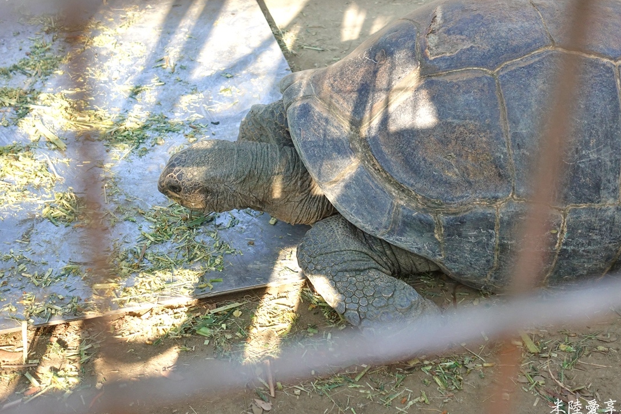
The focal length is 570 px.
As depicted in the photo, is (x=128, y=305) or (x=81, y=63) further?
(x=128, y=305)

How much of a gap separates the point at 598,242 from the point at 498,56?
52.4 inches

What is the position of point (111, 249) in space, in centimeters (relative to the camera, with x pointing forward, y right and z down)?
(432, -151, 32)

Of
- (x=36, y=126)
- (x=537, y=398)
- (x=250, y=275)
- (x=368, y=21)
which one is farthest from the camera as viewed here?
(x=368, y=21)

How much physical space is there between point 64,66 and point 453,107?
14.7ft

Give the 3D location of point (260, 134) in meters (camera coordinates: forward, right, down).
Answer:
(4.80, -0.42, -0.61)

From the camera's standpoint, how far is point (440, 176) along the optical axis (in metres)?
3.60

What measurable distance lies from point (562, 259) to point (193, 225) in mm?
2707

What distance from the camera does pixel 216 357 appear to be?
12.2 feet

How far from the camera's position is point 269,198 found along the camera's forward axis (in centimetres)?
434

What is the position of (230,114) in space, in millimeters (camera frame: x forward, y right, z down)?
(5561, -783, -900)

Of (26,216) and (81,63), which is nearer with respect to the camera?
(81,63)

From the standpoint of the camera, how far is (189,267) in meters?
4.25

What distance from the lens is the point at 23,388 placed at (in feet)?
11.6

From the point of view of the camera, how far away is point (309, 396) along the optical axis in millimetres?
3504

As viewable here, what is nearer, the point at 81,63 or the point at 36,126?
the point at 81,63

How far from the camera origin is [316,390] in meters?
3.54

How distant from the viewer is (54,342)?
3.82 metres

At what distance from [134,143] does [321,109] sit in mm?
2074

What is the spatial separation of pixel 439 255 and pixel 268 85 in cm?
297

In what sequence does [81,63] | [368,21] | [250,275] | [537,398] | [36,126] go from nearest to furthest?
[81,63], [537,398], [250,275], [36,126], [368,21]

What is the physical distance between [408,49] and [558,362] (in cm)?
226

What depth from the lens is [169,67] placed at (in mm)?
6177
